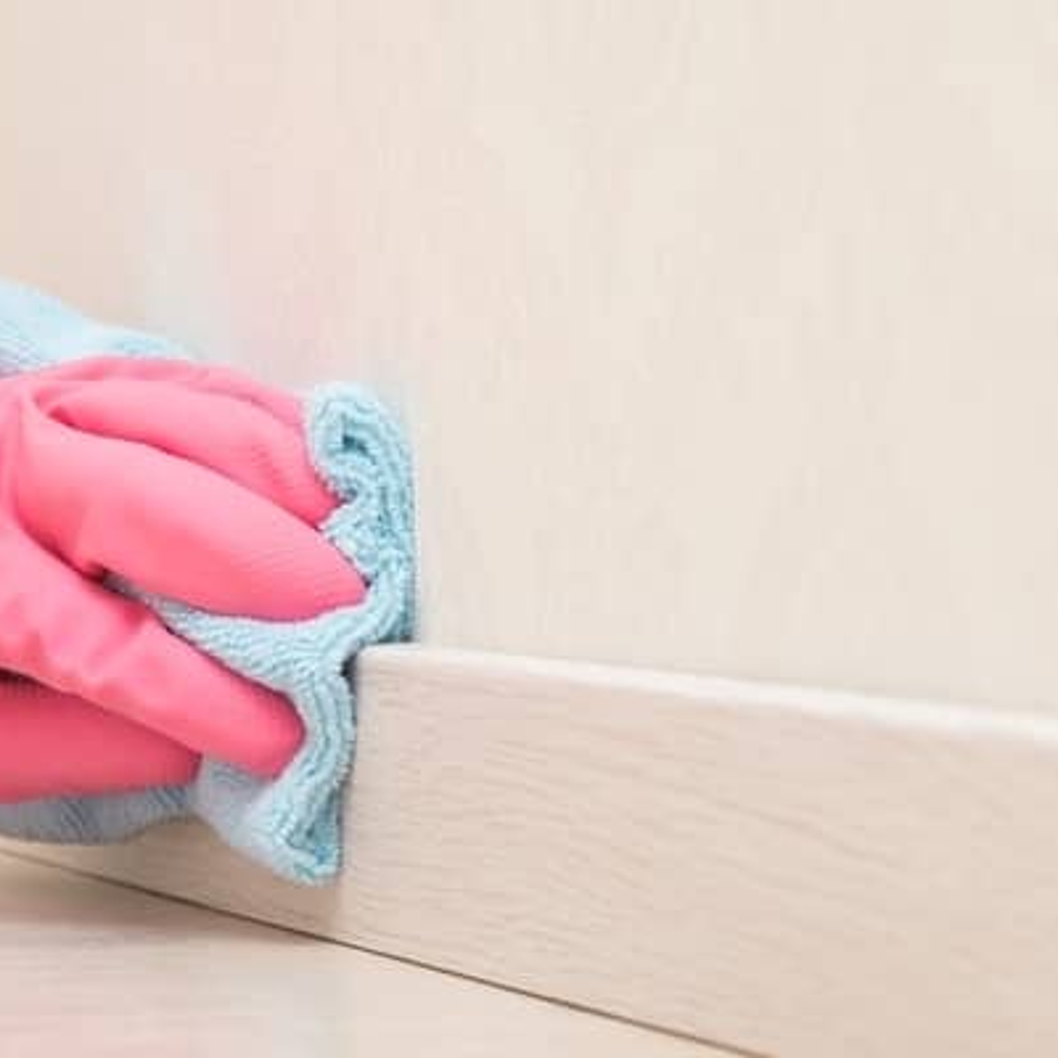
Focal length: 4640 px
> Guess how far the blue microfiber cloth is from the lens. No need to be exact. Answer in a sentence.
From the viewpoint of this photo, the blue microfiber cloth is 113 cm away.
